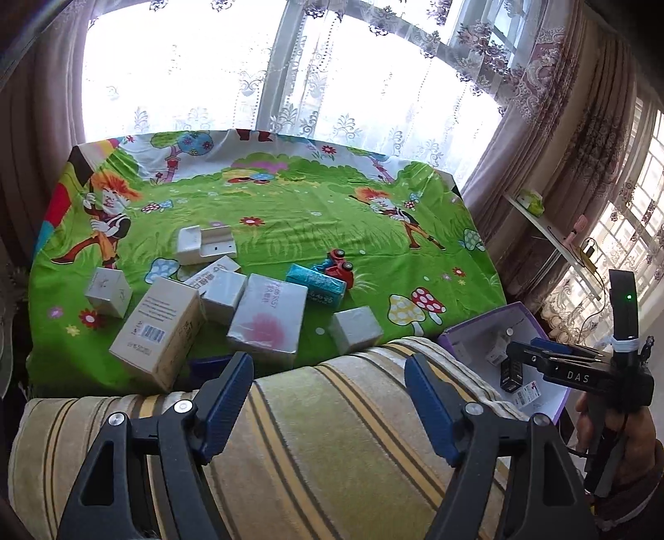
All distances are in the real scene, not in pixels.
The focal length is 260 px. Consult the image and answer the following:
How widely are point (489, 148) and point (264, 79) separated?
95.8cm

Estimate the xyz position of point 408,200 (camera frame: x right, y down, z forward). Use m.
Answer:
(0.219, -0.233, 0.639)

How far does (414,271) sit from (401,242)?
0.082 meters

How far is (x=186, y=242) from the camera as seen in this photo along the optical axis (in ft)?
0.988

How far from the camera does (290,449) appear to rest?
0.134 m

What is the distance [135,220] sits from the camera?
0.338 metres

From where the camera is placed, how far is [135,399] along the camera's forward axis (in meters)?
0.148

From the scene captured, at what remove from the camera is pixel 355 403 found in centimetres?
17.1

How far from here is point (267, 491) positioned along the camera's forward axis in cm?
10.6

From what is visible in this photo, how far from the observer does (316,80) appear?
0.591 meters

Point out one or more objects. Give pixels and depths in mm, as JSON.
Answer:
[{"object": "striped cushion", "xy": [332, 436], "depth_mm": 145}, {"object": "red toy car", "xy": [340, 266], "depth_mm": 333}, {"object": "small white cube", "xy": [108, 291], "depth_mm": 197}, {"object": "teal packet", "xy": [316, 285], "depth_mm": 298}, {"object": "barcode", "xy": [160, 332], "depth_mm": 181}, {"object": "tabletop", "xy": [291, 208], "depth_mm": 468}]

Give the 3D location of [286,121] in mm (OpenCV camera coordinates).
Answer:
(-123, -501, 650)

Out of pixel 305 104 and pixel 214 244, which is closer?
pixel 214 244

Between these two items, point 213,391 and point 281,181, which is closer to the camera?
point 213,391

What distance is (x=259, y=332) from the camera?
23.1 centimetres

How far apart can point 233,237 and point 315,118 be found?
1.799 feet

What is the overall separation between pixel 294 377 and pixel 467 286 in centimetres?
39.1
